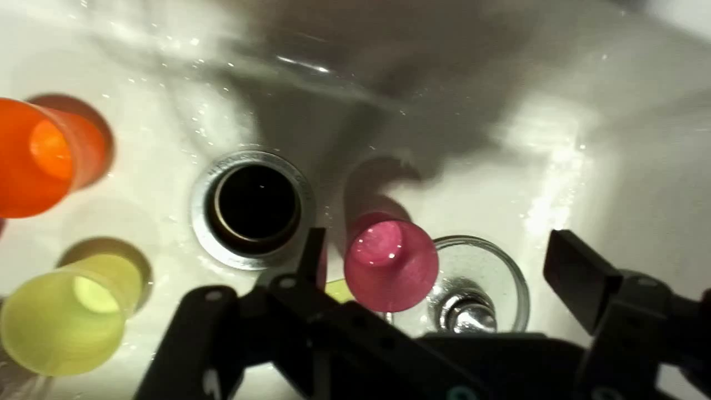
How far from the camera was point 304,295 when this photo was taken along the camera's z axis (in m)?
0.110

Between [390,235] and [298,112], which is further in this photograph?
[390,235]

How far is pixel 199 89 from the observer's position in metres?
0.349

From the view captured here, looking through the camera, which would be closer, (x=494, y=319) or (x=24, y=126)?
(x=24, y=126)

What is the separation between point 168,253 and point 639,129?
1.423ft

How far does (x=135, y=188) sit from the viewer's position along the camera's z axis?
35.4 centimetres

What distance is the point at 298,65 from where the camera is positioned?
14.10 inches

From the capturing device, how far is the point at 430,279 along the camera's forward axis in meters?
0.332

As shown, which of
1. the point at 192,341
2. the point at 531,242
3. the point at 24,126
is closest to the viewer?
the point at 192,341

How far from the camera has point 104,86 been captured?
0.335 m

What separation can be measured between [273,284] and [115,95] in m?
0.306

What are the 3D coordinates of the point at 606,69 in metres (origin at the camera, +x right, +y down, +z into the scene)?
(0.198, -0.106, 0.326)

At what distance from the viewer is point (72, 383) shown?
0.353 metres

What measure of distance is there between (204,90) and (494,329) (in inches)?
13.38

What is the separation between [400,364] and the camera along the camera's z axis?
77mm

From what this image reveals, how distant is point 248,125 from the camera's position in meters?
0.362

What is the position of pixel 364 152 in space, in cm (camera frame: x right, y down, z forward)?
(0.6, -4.6, 38.4)

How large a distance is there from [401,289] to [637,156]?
24.4cm

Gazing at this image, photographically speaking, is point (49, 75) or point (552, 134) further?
point (552, 134)

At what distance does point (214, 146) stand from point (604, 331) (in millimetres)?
335

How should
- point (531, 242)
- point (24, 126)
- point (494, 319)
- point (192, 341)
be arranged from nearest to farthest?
point (192, 341) < point (24, 126) < point (494, 319) < point (531, 242)

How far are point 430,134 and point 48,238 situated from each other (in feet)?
1.140

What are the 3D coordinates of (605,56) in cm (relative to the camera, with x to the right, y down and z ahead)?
(19.1, -11.2, 31.5)
